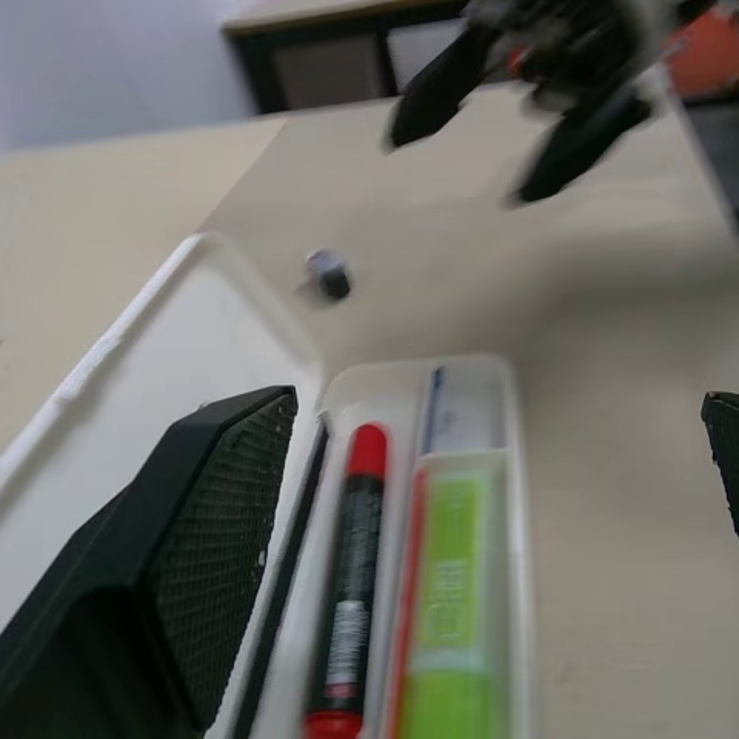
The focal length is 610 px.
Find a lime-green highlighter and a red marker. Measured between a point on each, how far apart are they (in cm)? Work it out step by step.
Lime-green highlighter: pixel (453, 696), depth ~ 16.6 cm
Red marker: pixel (336, 699), depth ~ 17.0 cm
Gap across the image ~ 3.3 cm
Depth gap = 17.0 - 16.6 = 0.4 cm
Distance = sqrt(gap across the image**2 + depth gap**2) = sqrt(3.3**2 + 0.4**2) = 3.3 cm
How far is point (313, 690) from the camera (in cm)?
17.3
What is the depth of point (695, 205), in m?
0.38
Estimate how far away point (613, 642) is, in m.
0.19
